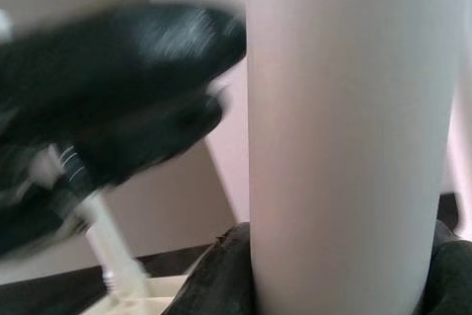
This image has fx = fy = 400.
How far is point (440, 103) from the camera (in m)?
0.062
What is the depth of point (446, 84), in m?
0.062
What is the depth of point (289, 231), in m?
0.064
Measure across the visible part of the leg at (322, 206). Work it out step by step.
Real size ~ 3.2 cm
Opposite edges: (251, 206), (436, 206)
Size in pixels = 436 - 251 = 185 px
